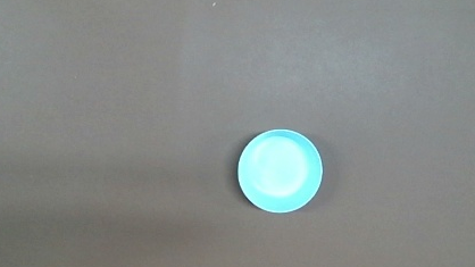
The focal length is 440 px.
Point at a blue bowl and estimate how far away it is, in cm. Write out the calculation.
Location: (281, 169)
Edge pixels: (238, 171), (323, 171)
Span in pixels = 323 - 238 = 85 px
True span ~ 12.4 cm
Depth = focal length * true span / span in pixels = 440 * 12.4 / 85 = 64.2 cm
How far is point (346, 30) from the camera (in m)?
0.65
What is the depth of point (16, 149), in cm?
66.6
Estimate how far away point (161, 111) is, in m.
0.66
